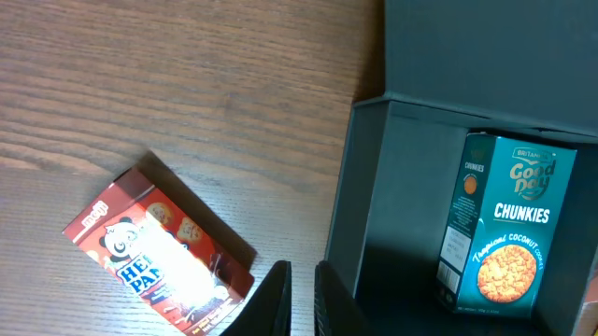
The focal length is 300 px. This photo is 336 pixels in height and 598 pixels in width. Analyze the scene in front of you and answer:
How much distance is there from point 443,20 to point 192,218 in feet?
0.875

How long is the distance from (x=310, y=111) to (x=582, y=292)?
0.269 m

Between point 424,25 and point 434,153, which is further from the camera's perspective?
point 434,153

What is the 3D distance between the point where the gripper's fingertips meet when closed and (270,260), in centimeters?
20.8

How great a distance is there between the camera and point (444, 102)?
20.4 centimetres

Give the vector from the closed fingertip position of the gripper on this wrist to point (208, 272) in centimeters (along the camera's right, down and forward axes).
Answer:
(-7.4, 5.0, 15.1)

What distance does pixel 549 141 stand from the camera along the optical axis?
0.261 meters

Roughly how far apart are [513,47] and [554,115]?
0.198 ft

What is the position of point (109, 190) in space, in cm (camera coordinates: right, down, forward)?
(-14.5, 1.7, 22.8)

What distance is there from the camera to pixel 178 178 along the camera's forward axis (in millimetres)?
273

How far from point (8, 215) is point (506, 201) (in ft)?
1.420

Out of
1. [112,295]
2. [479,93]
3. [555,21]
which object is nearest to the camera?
[479,93]

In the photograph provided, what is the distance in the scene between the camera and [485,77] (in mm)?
218

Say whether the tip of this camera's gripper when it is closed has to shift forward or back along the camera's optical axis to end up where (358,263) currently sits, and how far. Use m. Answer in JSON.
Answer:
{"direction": "forward", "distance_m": 0.121}

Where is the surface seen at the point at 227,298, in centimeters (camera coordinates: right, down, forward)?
(-6.1, 10.8, 25.1)

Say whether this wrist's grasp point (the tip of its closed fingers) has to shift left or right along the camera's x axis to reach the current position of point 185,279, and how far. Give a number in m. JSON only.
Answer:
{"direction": "left", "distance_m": 0.093}

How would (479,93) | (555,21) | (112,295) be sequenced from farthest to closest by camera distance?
(112,295), (555,21), (479,93)

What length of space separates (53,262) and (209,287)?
15.2 centimetres

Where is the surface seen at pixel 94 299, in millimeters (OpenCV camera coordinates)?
(-193, 122, 281)

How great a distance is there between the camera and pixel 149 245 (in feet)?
0.779

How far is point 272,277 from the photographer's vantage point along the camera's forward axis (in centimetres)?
7.9

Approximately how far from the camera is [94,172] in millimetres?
264

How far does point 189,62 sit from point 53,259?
216 mm

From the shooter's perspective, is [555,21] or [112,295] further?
[112,295]

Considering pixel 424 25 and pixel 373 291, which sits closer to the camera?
pixel 424 25

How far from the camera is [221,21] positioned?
0.257 m

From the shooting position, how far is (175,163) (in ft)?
0.887
